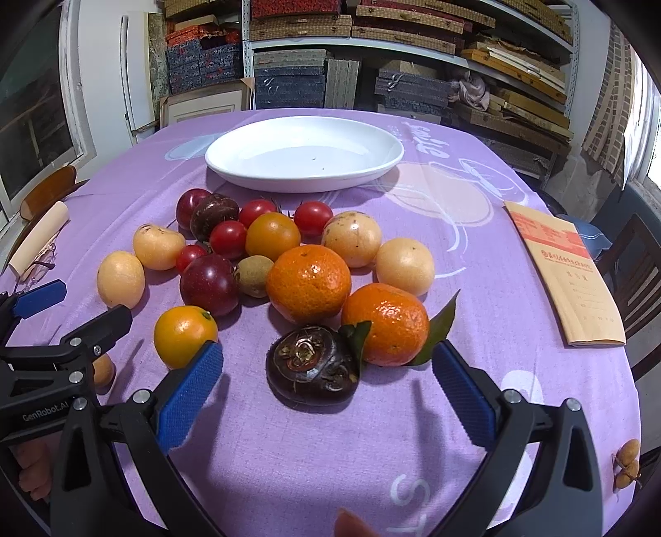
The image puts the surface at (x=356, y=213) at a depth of 179 mm.
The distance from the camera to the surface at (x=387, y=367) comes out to 138 mm.
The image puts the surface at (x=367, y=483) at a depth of 93 mm.
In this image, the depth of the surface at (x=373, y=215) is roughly 241 mm.
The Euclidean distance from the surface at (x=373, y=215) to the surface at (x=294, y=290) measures 142 mm.
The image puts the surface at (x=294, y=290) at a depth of 131 mm.
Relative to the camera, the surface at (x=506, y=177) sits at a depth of 366 mm.
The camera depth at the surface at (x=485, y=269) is 196 mm.
